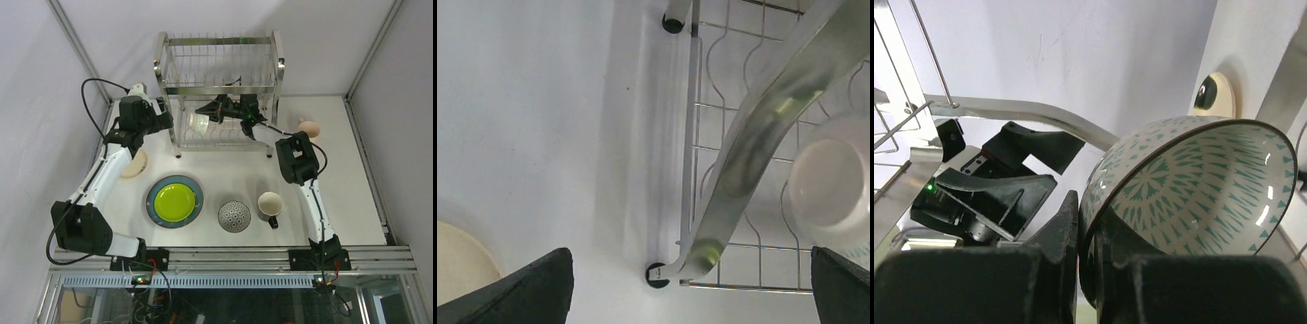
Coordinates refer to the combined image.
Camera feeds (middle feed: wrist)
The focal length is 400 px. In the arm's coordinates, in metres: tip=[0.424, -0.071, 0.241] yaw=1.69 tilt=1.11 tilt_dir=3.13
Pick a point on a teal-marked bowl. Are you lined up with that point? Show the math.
Teal-marked bowl: at (848, 192)
Spot straight below the gripper: (629, 281)
Error right in the image ≈ 0.095 m
Error up in the image ≈ 0.040 m
Image right, in the arm's axes = (cos(yaw), sin(yaw)) = (cos(1.69), sin(1.69)) = (-0.119, 0.993)
Image up, in the arm's axes = (-sin(yaw), cos(yaw)) = (-0.993, -0.119)
Move = error right × image right + error up × image up = 0.095 × (-0.119, 0.993) + 0.040 × (-0.993, -0.119) = (-0.051, 0.090) m
Goal = tip + move = (0.424, -0.071) + (-0.051, 0.090) = (0.373, 0.019) m
Length of the move = √((-0.051)² + 0.090²) = 0.103 m
Lined up (within 0.02 m)? 0.103 ≥ 0.02, so no
